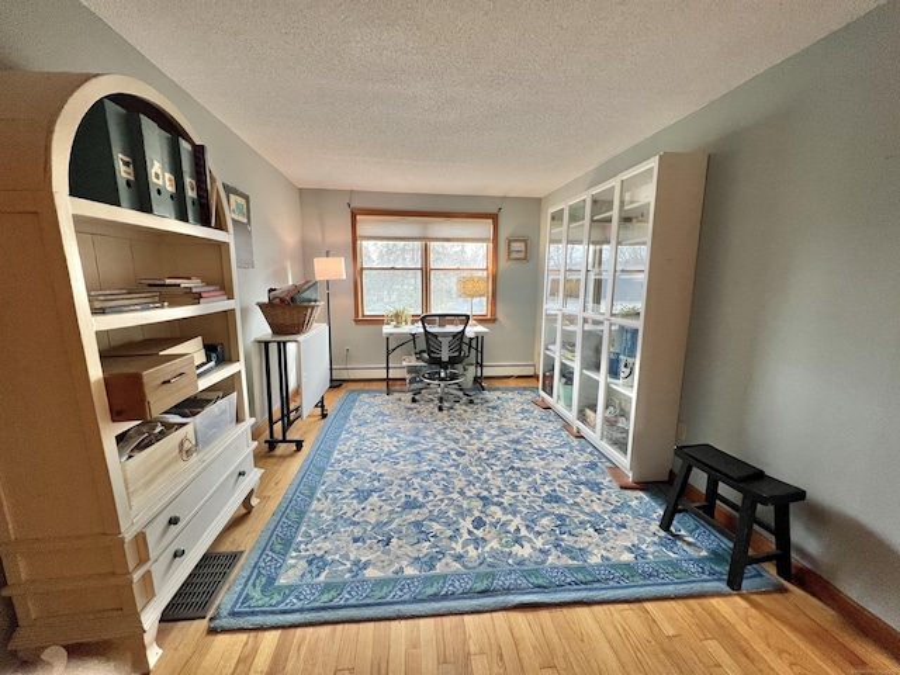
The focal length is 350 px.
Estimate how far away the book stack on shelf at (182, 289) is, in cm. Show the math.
Endpoints: (141, 288), (223, 288)
Physical size: about 33.4 cm
Apparent size = 223 - 141 = 82 px
Depth = focal length * physical size / apparent size = 350 * 33.4 / 82 = 142.6 cm
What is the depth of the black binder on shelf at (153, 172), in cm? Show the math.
Endpoints: (148, 117), (162, 217)
Physical size: about 35.9 cm
Apparent size = sqrt((162 - 148)^2 + (217 - 117)^2) = 101 px
Depth = focal length * physical size / apparent size = 350 * 35.9 / 101 = 124.4 cm
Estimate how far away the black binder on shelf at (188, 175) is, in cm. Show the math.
Endpoints: (181, 137), (189, 223)
Physical size: about 35.5 cm
Apparent size = sqrt((189 - 181)^2 + (223 - 137)^2) = 86 px
Depth = focal length * physical size / apparent size = 350 * 35.5 / 86 = 144.5 cm
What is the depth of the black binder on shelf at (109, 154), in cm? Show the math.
Endpoints: (104, 98), (119, 207)
Physical size: about 34.9 cm
Apparent size = sqrt((119 - 104)^2 + (207 - 98)^2) = 110 px
Depth = focal length * physical size / apparent size = 350 * 34.9 / 110 = 111.0 cm
